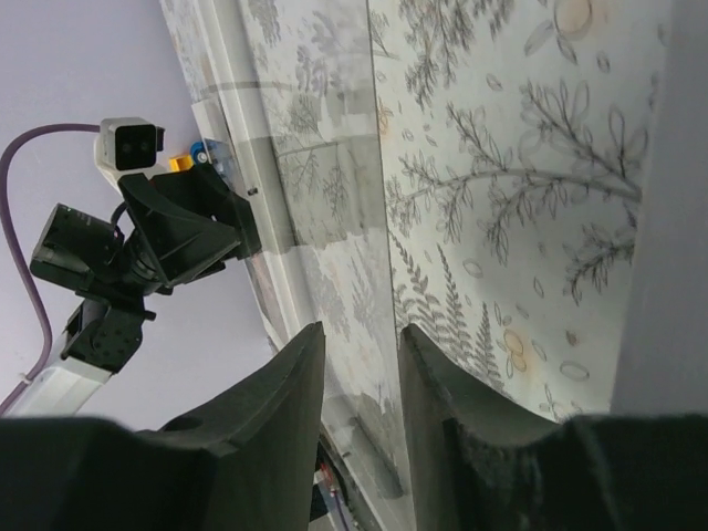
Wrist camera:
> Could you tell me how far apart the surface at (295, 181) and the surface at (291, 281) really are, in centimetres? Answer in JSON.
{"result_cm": 10.7}
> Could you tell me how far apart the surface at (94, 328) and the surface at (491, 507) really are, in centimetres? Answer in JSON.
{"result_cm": 50.9}
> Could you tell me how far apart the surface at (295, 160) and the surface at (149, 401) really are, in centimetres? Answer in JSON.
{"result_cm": 79.3}
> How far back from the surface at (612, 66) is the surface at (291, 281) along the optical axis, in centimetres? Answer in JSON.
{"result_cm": 32.1}
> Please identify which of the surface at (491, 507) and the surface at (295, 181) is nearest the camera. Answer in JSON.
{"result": "surface at (491, 507)"}
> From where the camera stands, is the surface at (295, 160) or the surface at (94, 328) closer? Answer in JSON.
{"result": "surface at (295, 160)"}
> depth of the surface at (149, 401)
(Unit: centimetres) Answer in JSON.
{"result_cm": 93.4}
